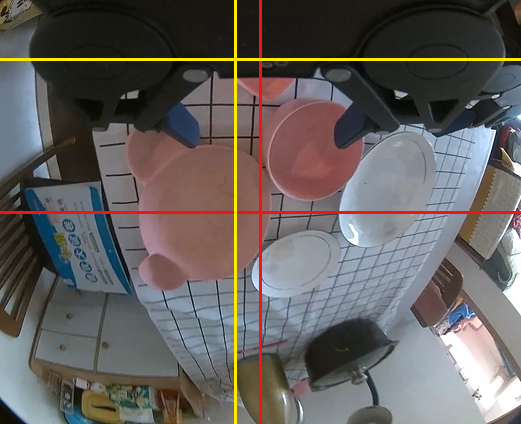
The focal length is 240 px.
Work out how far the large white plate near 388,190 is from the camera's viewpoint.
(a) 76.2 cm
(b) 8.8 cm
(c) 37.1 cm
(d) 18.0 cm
(c)
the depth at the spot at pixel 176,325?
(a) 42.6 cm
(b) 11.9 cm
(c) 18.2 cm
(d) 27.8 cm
(a)
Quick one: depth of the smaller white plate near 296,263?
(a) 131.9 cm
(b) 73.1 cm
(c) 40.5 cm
(c)
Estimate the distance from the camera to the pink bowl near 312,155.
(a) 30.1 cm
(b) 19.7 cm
(a)
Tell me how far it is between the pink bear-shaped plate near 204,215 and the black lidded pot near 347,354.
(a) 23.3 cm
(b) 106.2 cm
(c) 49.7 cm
(c)
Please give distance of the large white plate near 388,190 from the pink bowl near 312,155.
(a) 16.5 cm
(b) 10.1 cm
(a)
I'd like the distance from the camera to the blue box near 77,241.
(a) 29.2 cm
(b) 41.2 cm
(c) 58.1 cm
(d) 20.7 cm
(c)
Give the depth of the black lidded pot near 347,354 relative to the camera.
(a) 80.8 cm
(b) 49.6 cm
(b)
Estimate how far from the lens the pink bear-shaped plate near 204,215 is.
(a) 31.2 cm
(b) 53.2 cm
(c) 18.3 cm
(a)
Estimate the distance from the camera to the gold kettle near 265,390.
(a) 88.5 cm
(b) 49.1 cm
(b)
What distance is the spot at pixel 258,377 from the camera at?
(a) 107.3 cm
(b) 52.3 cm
(b)
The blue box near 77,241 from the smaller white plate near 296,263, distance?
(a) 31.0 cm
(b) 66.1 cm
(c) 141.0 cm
(b)
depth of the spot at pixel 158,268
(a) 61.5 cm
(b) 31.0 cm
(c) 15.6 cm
(b)
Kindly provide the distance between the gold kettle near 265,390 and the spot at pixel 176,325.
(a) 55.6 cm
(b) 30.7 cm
(b)
